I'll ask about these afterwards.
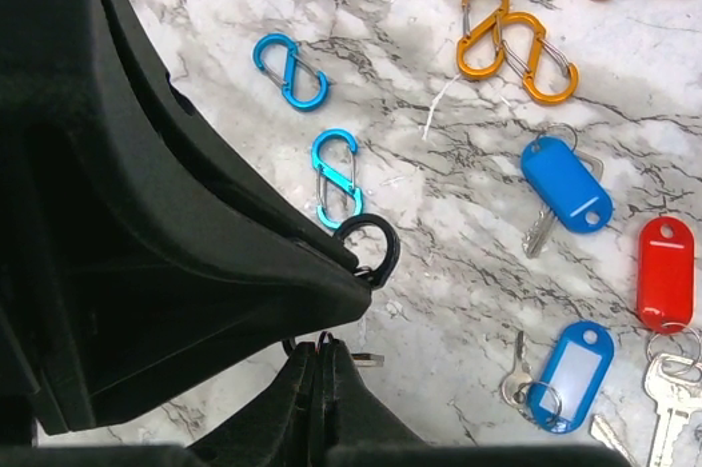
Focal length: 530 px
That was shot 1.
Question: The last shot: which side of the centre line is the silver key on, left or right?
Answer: right

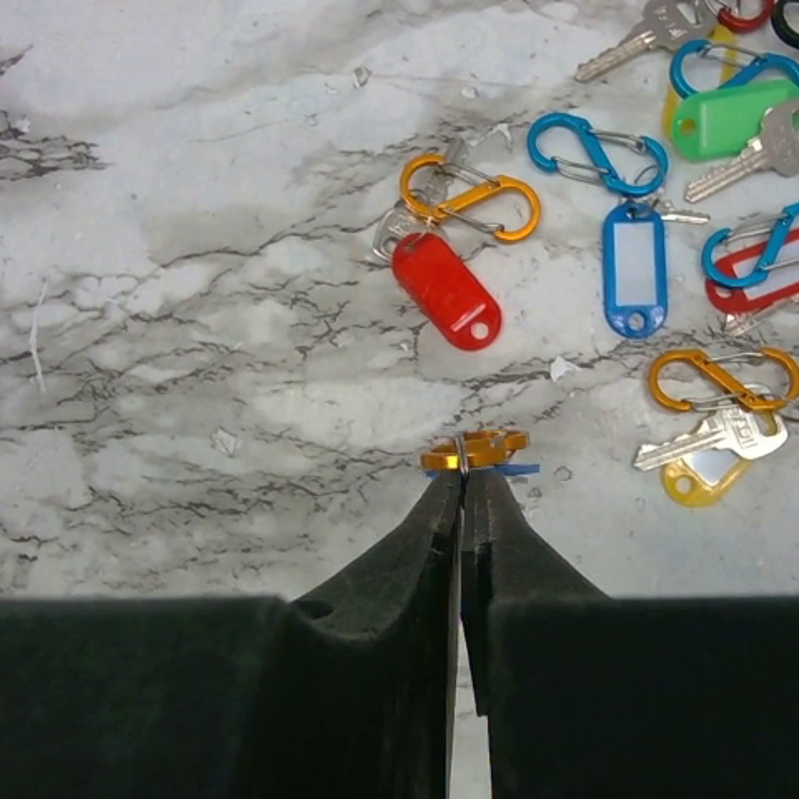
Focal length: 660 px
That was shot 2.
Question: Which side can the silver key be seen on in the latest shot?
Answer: right

